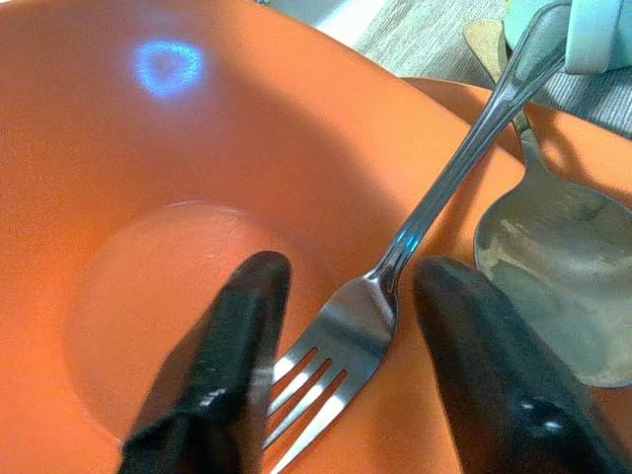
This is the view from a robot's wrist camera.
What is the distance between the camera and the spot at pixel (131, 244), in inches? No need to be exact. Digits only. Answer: 6
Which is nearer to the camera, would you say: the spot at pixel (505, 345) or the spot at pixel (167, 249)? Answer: spot at pixel (505, 345)
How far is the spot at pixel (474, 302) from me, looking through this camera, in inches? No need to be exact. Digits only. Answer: 3
